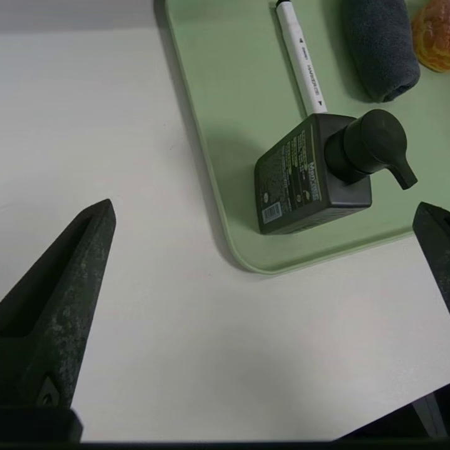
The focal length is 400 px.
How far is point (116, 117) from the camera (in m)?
0.313
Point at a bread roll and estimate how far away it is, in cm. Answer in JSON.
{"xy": [448, 25], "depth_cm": 39.4}
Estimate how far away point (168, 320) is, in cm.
29.6
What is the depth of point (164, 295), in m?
0.299
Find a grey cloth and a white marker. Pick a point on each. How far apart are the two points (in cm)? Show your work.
Grey cloth: pixel (375, 19), depth ≈ 36.6 cm
White marker: pixel (290, 24), depth ≈ 36.5 cm
Offset across the image ≈ 7.9 cm
Depth offset = 36.6 − 36.5 = 0.1 cm
Total distance = √(offset across the image² + depth offset²) = √(7.9² + 0.1²) = 7.9 cm
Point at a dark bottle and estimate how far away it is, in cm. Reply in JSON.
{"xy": [315, 169], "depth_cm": 24.7}
